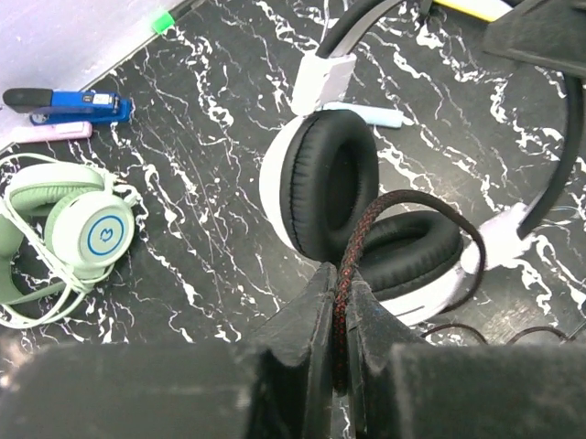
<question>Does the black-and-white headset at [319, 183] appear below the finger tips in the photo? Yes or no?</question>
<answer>No</answer>
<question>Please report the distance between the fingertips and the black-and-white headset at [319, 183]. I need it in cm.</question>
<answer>8.9 centimetres</answer>
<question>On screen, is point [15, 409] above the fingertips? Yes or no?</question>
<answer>No</answer>
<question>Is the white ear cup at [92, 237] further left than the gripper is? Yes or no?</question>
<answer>Yes</answer>
